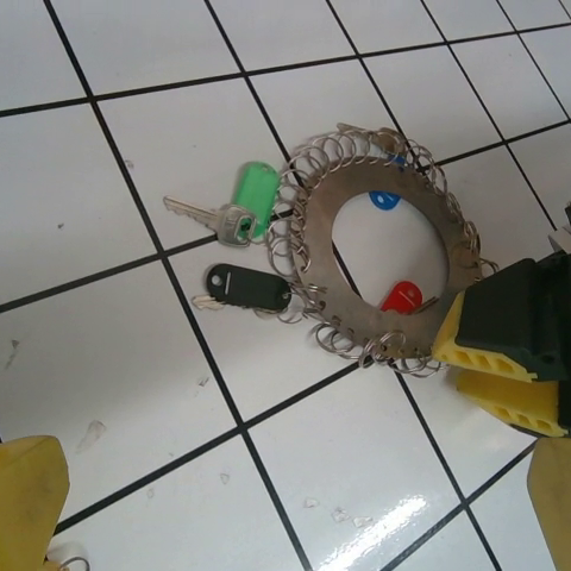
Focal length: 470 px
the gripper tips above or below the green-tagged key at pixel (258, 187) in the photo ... below
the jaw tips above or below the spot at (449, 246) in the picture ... below
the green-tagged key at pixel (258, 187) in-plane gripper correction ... 2.2 centimeters left and 0.2 centimeters up
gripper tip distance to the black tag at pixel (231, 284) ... 16.9 centimeters
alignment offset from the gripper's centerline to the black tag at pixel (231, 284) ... 3.5 centimeters left and 4.0 centimeters down
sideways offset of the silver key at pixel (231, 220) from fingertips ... 3.7 centimeters left
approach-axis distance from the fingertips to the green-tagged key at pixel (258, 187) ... 20.8 centimeters
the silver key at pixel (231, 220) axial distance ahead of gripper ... 18.9 centimeters
